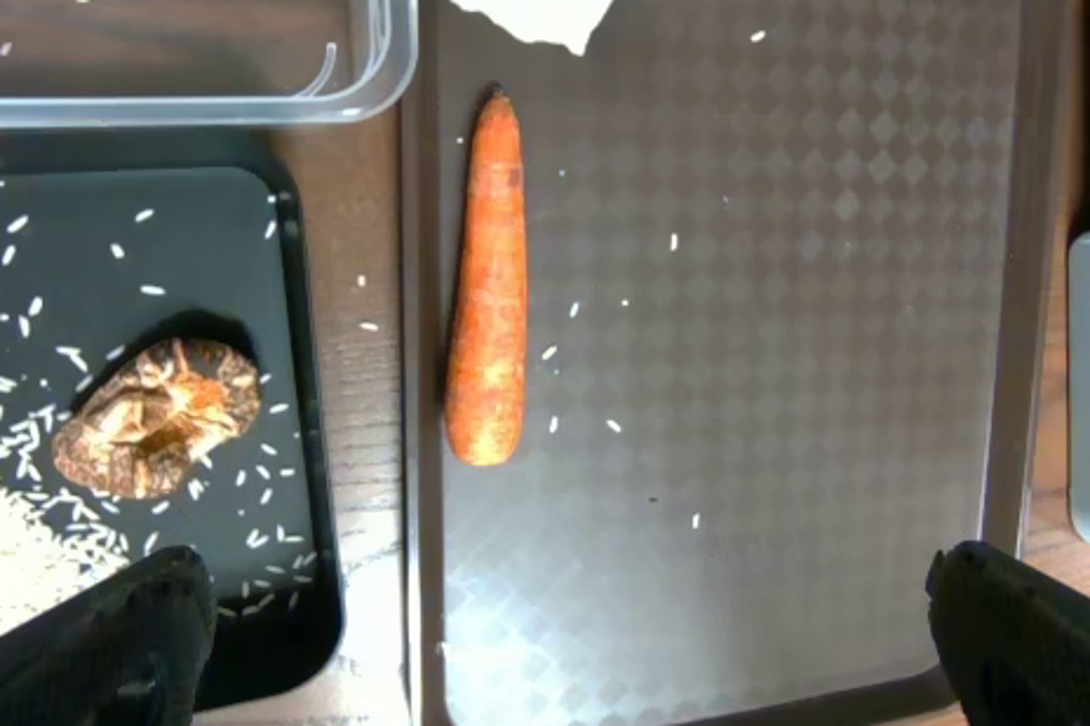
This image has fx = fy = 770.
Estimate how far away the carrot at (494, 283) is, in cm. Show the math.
True span ≈ 13.4 cm
Edge pixels: (479, 466), (510, 103)
Span in pixels = √((510 - 479)² + (466 - 103)²) = 364 px
Depth = focal length · true span / span in pixels = 770 · 13.4 / 364 = 28.3 cm
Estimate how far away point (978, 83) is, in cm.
35.3
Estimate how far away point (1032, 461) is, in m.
0.392
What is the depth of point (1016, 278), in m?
0.374
